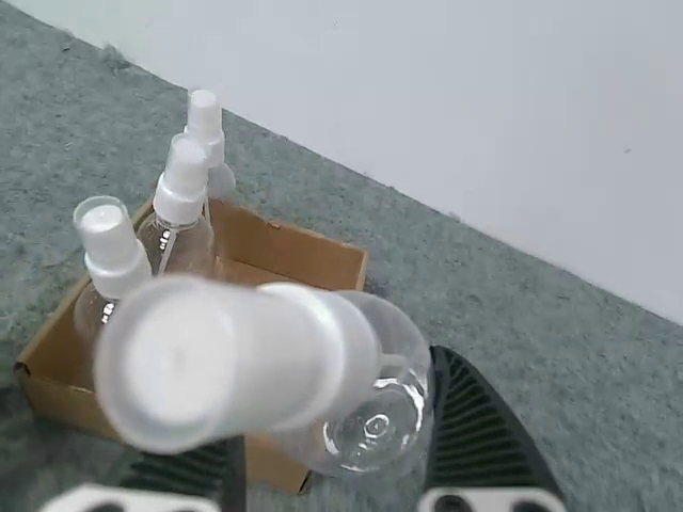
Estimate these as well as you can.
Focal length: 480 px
1. Seen from the camera, which is farther off, the point at column 446, row 448 or the point at column 496, row 54? Return JSON.
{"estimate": "point at column 496, row 54"}
2. Depth to the point at column 661, row 385, please. I need it in centimetres. Return JSON.
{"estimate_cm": 37.3}
3. quick q: the point at column 280, row 258 farther from cam than the point at column 440, row 155? Return JSON.
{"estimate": false}
4. Tell me how far into the scene the point at column 449, row 62 sits, measured from the camera. I need it in centimetres. Return JSON.
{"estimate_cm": 41.0}
5. From the camera, how far is the point at column 360, row 45, in centimetres? Return JSON.
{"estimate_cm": 42.8}
